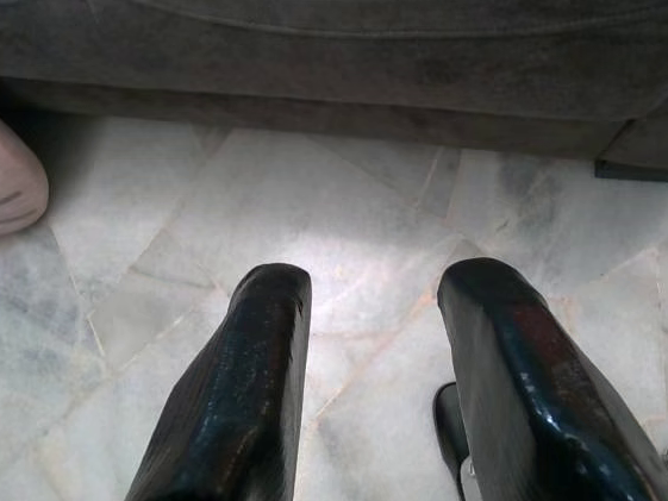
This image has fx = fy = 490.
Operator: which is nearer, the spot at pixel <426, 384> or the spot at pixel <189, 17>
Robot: the spot at pixel <189, 17>
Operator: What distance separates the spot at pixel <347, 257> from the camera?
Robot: 69.8 cm
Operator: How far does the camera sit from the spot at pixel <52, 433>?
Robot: 74.0 cm
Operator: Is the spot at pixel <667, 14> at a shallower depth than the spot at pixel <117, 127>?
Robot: yep
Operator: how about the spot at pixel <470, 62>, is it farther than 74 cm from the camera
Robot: nope
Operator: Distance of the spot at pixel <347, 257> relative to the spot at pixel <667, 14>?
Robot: 46.3 cm
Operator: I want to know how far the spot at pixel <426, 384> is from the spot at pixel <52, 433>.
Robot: 56.7 cm
